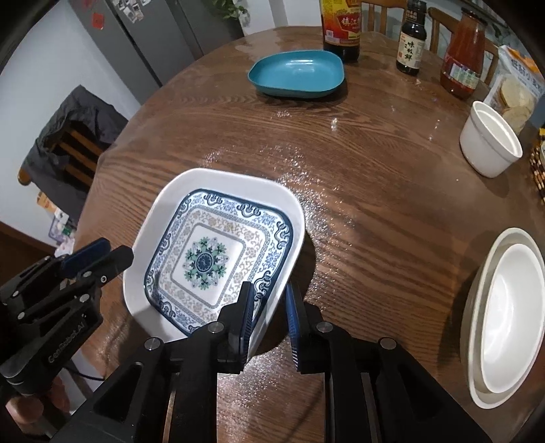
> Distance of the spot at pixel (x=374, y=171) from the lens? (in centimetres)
17.7
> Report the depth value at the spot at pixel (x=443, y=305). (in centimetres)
12.5
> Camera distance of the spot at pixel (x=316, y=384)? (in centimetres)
12.8
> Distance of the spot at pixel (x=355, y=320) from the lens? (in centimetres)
14.0
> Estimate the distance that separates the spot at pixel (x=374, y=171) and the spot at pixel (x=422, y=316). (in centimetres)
13.7
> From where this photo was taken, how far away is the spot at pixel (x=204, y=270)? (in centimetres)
16.1
